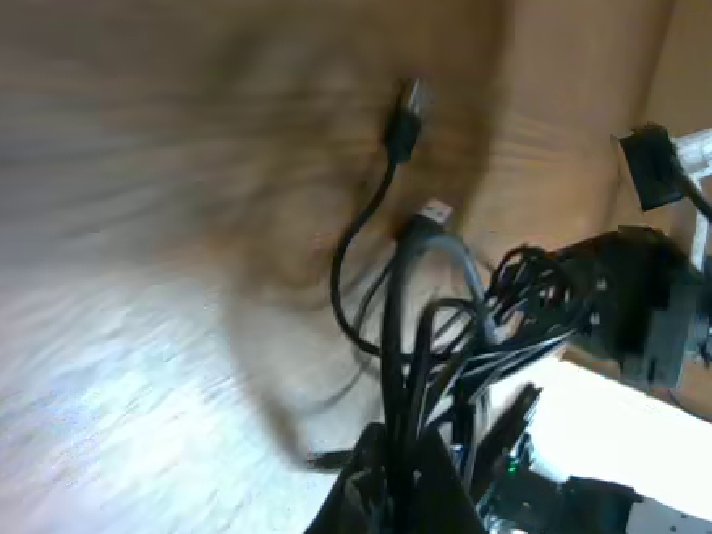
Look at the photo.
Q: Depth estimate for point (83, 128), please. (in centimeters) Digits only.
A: 11.2
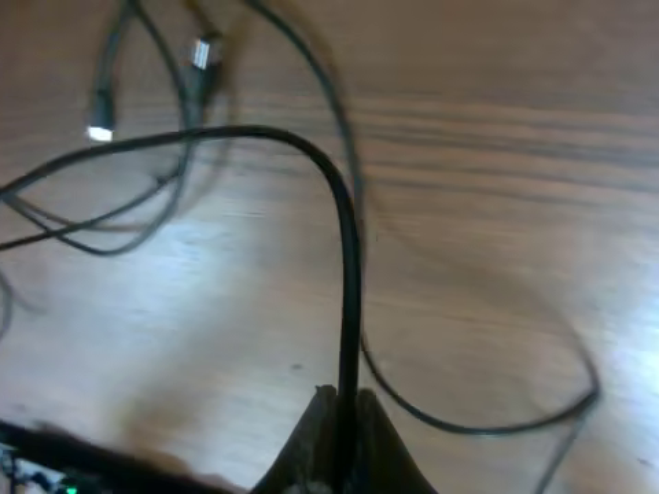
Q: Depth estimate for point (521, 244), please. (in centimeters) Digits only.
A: 19.0
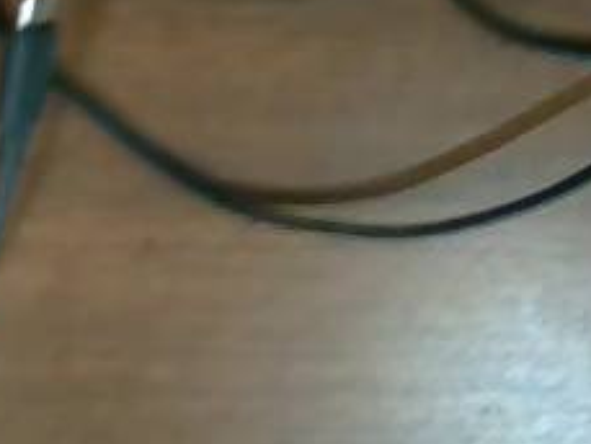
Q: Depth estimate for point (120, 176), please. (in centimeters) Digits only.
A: 20.0
